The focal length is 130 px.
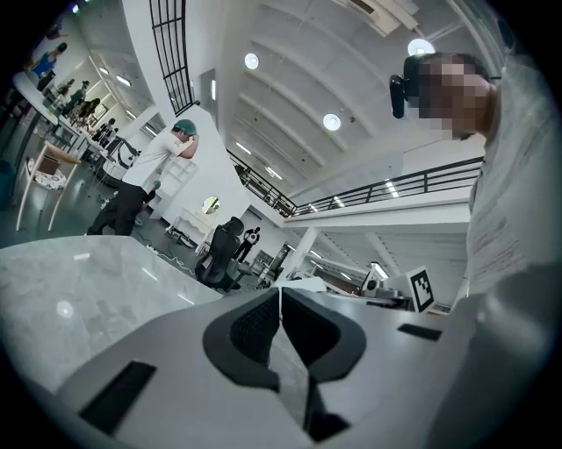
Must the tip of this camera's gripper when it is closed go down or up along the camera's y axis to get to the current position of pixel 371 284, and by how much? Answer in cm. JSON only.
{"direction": "down", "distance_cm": 5.0}

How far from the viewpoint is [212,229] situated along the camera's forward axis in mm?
3327

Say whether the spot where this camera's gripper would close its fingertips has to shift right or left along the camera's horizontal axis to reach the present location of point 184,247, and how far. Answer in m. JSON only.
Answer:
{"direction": "left", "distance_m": 2.297}

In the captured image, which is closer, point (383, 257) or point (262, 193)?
point (383, 257)

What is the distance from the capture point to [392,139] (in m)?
2.922

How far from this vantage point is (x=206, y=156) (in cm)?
340.8

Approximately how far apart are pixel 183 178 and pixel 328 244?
192.69 inches

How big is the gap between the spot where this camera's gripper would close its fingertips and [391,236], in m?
3.083

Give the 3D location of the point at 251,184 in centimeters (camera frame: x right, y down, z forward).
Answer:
(-124.8, -167.0, 556.8)

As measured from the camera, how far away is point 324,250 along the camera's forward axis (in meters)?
4.954

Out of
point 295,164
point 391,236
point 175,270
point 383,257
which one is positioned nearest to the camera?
point 175,270

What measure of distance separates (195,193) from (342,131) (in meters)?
5.499

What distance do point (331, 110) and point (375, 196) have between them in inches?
140.08

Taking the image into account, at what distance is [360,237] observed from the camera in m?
3.097

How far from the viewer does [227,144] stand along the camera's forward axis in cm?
727.0

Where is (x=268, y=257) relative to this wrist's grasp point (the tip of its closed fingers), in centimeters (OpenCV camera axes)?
(-50.8, 137.9, 526.6)

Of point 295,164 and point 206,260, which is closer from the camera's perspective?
point 206,260

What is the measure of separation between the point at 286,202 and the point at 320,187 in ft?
6.165

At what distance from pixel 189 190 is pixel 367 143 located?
604.5cm

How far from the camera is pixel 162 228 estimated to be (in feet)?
8.762

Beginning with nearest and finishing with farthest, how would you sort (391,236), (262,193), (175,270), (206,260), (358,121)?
1. (175,270)
2. (206,260)
3. (391,236)
4. (358,121)
5. (262,193)

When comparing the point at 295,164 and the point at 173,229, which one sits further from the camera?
the point at 295,164

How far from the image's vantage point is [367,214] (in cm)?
233.7

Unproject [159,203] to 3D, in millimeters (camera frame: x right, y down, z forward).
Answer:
(-3025, -478, 2625)

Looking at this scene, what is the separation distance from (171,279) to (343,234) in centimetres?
381.1

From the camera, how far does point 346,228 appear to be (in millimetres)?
2737

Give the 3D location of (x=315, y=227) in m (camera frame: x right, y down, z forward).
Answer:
(0.977, 0.129, 3.597)
